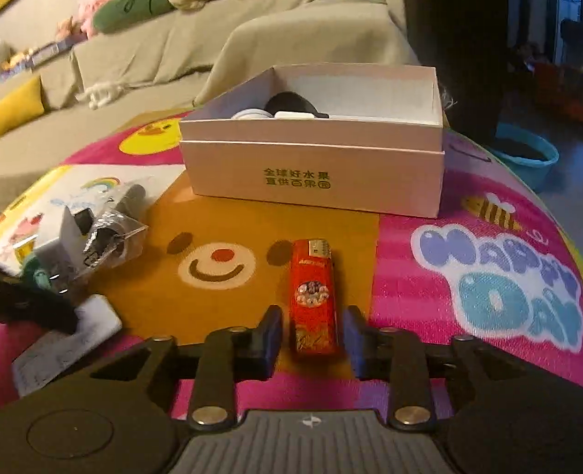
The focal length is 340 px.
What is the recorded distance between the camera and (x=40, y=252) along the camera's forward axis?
180 millimetres

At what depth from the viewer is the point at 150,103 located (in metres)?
0.87

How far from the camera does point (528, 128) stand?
164.5 cm

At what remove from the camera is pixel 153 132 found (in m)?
0.45

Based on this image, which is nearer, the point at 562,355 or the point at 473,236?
the point at 562,355

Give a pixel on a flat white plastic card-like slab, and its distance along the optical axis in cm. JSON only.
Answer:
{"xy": [97, 322], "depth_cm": 17.2}

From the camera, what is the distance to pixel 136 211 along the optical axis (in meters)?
0.27

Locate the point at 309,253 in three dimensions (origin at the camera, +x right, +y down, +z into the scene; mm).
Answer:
(10, 10, 195)

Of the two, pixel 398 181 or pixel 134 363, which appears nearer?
pixel 134 363

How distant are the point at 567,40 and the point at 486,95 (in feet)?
6.08

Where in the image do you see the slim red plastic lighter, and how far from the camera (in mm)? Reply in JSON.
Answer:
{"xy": [314, 297], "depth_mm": 171}

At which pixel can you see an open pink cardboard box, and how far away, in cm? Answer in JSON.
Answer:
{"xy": [314, 169], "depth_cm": 23.5}

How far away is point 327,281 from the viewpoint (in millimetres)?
179

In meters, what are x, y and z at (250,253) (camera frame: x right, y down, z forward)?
(-0.026, 0.011, 0.223)

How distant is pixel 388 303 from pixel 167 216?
7.32 inches

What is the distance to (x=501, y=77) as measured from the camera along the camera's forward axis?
0.84 metres

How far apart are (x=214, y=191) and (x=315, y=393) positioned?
189 mm

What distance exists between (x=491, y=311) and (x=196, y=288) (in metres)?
0.17

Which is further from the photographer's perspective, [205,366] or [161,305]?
[161,305]

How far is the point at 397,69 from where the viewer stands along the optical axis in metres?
0.34
